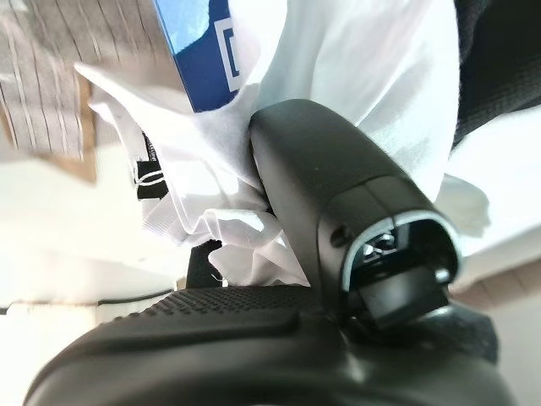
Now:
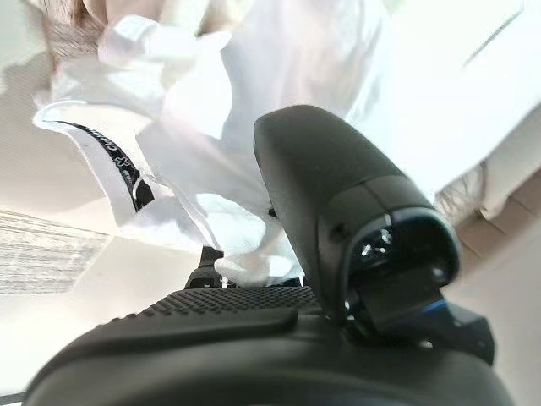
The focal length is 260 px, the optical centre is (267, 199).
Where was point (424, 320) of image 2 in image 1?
on the gripper
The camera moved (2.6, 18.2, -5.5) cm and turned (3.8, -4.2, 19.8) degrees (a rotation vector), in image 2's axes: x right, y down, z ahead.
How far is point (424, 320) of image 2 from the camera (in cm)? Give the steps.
In image 1: it moves with the camera, so can't triangulate
Estimated depth: about 4.9 cm
